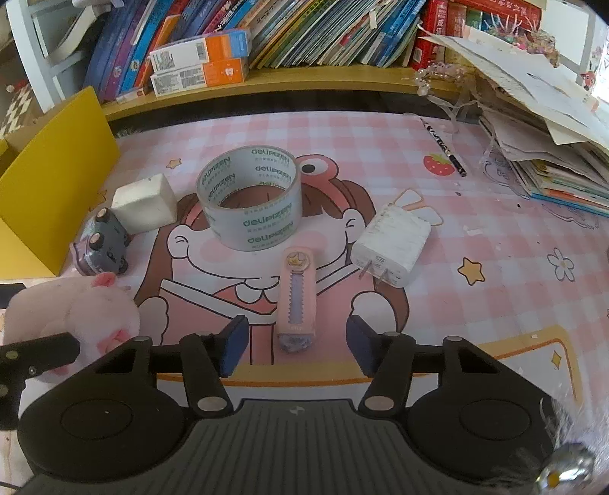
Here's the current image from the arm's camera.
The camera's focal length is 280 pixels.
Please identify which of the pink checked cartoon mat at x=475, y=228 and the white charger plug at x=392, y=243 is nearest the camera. The white charger plug
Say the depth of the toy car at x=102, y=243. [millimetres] 187 millimetres
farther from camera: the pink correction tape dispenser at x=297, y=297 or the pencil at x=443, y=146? The pencil
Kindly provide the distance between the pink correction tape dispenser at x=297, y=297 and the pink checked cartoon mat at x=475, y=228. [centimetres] 17.6 centimetres
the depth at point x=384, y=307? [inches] 7.3 inches
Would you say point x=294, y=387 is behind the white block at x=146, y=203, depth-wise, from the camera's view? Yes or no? No
